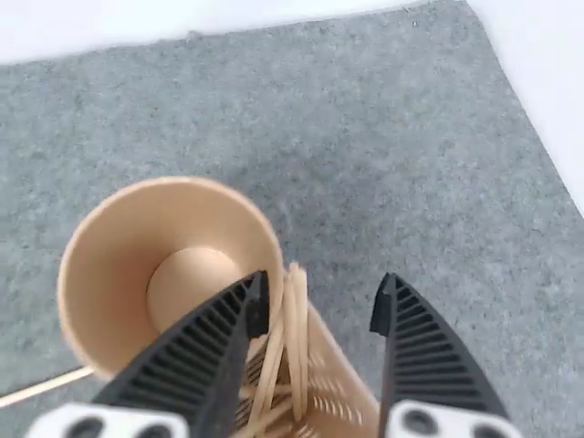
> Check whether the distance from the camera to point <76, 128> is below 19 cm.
No
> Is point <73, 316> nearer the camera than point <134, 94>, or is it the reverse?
point <73, 316>
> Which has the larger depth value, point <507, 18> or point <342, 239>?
point <507, 18>
